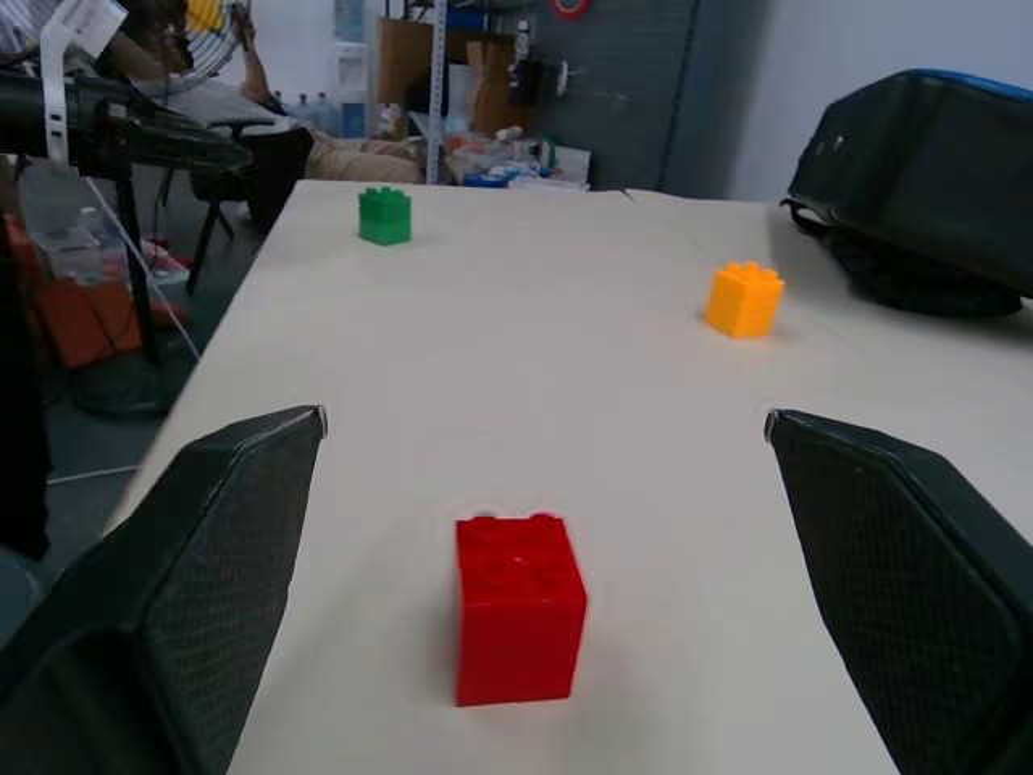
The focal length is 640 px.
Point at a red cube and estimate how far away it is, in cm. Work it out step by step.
Position in the image: (520, 607)
Opposite edges: (521, 517), (521, 701)
Size in pixels = 701 - 517 = 184 px
Physical size ≈ 4.9 cm
Distance = focal length * physical size / size in pixels = 640 * 4.9 / 184 = 17.0 cm
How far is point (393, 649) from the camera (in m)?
0.18
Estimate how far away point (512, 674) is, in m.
0.17
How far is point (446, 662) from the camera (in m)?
0.18
